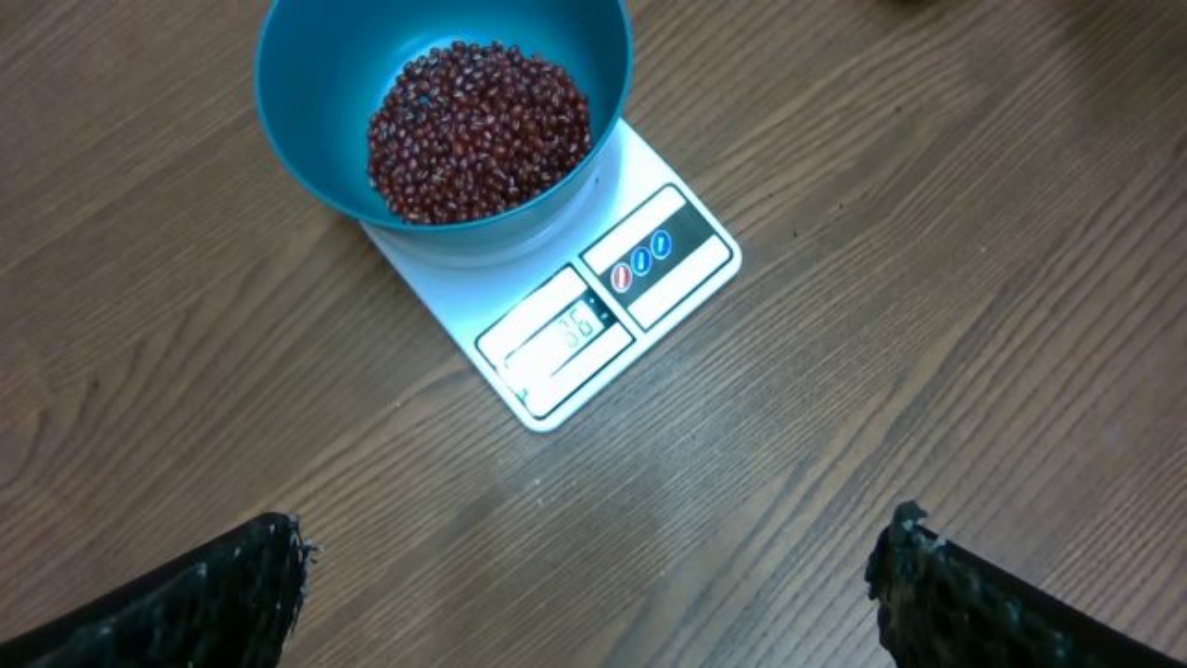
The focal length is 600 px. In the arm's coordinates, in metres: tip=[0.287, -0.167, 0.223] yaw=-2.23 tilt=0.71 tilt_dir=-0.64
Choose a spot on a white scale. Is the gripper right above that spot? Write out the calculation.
White scale: at (553, 303)
Going straight down, the gripper lands at: (601, 508)
Offset right in the picture ≈ -0.026 m
Offset up in the picture ≈ 0.106 m
Picture right, in the arm's axes = (cos(yaw), sin(yaw)) = (cos(-2.23), sin(-2.23)) = (-0.612, -0.790)
Picture up, in the arm's axes = (-sin(yaw), cos(yaw)) = (0.790, -0.612)
Move = offset right * picture right + offset up * picture up = -0.026 * (-0.612, -0.790) + 0.106 * (0.790, -0.612) = (0.100, -0.044) m
New position = tip + move = (0.287, -0.167) + (0.100, -0.044) = (0.387, -0.211) m
Length of the move = sqrt(0.100^2 + (-0.044)^2) = 0.109 m
Lined up (within 0.02 m)? 0.109 >= 0.02, so no
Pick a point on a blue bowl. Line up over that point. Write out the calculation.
Blue bowl: at (340, 45)
Going straight down, the gripper lands at: (601, 508)
Offset right in the picture ≈ -0.135 m
Offset up in the picture ≈ 0.228 m
Picture right, in the arm's axes = (cos(yaw), sin(yaw)) = (cos(-2.23), sin(-2.23)) = (-0.612, -0.790)
Picture up, in the arm's axes = (-sin(yaw), cos(yaw)) = (0.790, -0.612)
Move = offset right * picture right + offset up * picture up = -0.135 * (-0.612, -0.790) + 0.228 * (0.790, -0.612) = (0.263, -0.033) m
New position = tip + move = (0.287, -0.167) + (0.263, -0.033) = (0.550, -0.200) m
Length of the move = sqrt(0.263^2 + (-0.033)^2) = 0.265 m
Already lined up (within 0.02 m)? 0.265 >= 0.02, so no
